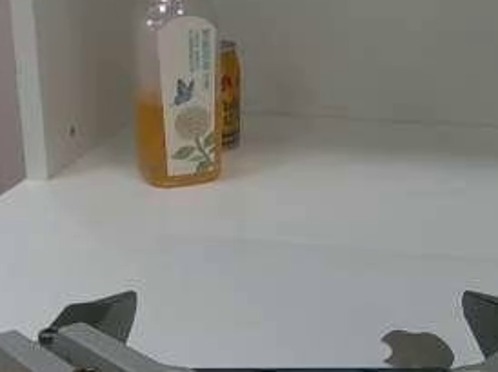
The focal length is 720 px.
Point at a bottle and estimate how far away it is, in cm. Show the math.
Pixel: (179, 104)
Edges: (137, 46), (217, 46)
Size in pixels = 217 - 137 = 80 px
Real size ≈ 5.8 cm
Distance = focal length · real size / size in pixels = 720 · 5.8 / 80 = 52.2 cm
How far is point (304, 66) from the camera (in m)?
0.733
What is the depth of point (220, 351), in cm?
32.7
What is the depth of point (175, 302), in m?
0.371
